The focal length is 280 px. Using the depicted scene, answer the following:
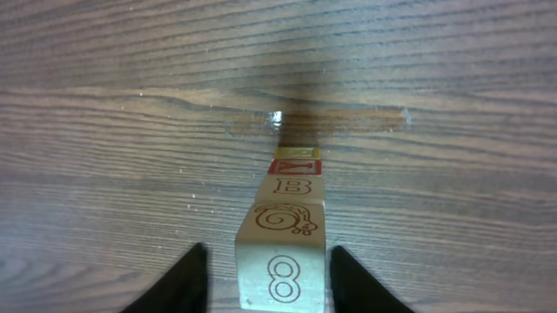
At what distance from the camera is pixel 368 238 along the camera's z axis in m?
0.219

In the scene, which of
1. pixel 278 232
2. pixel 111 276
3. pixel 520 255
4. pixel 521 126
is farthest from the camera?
pixel 111 276

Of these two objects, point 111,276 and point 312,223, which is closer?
point 312,223

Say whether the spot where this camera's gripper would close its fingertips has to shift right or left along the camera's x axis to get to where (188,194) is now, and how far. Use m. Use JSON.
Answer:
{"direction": "left", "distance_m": 0.071}

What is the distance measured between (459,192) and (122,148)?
0.258 metres

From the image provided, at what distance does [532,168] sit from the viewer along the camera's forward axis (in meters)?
0.189

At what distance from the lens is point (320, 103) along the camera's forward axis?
196mm

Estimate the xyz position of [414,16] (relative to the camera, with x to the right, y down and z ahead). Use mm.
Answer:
(87, -87, 175)

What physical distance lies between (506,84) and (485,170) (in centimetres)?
5.8

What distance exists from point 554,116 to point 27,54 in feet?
1.234

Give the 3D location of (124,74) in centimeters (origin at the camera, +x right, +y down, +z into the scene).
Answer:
(-11.3, -6.1, 21.0)

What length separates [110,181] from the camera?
23.6cm

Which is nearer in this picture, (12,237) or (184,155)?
(184,155)

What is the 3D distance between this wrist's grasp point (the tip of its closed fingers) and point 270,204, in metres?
0.025

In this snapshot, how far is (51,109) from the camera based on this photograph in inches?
8.90

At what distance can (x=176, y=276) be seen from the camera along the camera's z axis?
7.0 cm

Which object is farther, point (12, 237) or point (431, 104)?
point (12, 237)

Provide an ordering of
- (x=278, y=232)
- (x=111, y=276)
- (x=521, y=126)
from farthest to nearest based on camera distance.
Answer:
(x=111, y=276) → (x=521, y=126) → (x=278, y=232)

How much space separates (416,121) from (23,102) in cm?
30.4

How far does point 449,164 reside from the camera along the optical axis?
19.6 centimetres

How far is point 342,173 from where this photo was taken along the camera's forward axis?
0.681ft

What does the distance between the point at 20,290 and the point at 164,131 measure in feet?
0.797

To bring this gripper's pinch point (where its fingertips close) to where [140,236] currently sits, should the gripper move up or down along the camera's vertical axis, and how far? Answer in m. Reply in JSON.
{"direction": "down", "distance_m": 0.037}

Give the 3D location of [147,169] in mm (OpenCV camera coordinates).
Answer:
(-104, 12, 229)

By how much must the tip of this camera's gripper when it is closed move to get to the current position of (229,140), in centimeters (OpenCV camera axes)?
(-3.5, -4.6, 11.8)

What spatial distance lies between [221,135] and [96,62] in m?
0.109

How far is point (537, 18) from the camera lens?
0.167 m
